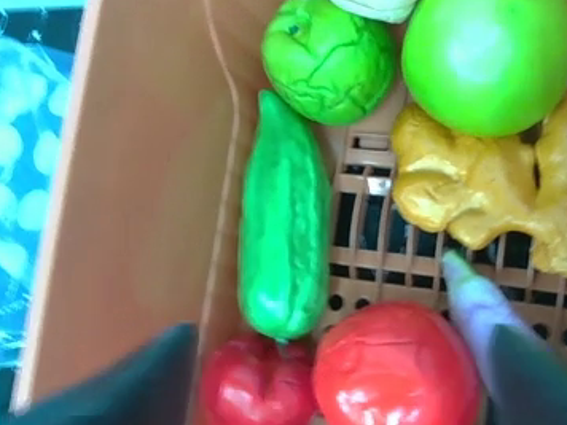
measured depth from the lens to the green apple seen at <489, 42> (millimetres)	261
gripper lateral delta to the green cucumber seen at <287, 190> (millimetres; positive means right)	-29
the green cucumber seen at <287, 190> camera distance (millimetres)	318
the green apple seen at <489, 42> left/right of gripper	right
